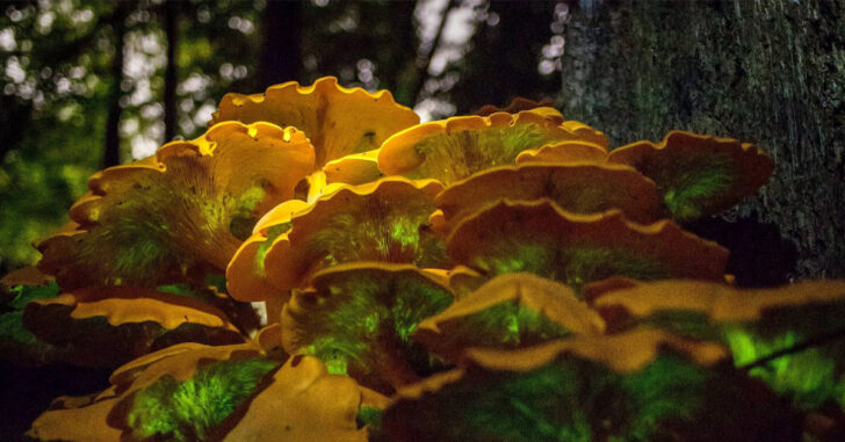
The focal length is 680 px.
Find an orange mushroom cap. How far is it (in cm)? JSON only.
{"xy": [579, 246], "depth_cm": 26.1}
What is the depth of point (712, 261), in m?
0.254
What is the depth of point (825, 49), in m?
0.387
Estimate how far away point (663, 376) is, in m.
0.218
